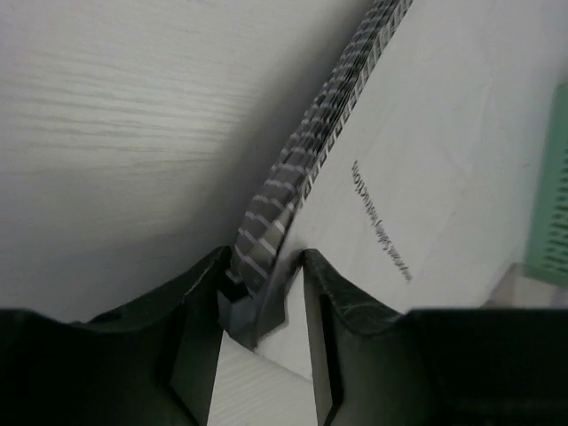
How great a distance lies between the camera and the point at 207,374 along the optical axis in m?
0.109

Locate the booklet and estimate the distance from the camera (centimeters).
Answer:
[417,151], 23.1 centimeters

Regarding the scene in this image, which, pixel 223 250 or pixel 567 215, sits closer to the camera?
pixel 223 250

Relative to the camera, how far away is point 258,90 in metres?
0.140

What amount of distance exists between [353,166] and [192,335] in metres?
0.122

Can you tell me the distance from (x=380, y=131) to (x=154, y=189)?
0.128 meters

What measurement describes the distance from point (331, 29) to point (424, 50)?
0.080 metres

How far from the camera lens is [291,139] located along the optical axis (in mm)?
146

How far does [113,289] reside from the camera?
12.0cm

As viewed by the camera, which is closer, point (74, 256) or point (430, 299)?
point (74, 256)

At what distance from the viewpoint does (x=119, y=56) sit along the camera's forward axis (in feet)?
0.341

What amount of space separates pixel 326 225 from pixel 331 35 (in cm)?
8.8

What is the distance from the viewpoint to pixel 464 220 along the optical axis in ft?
1.031

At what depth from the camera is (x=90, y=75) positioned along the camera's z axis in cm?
10.1

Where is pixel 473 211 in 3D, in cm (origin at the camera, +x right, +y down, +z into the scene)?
(18.4, -0.5, 32.5)

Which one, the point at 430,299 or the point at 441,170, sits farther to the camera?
the point at 430,299

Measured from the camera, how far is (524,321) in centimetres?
3.4

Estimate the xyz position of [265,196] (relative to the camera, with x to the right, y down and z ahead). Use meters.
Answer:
(-0.005, -0.008, 0.146)
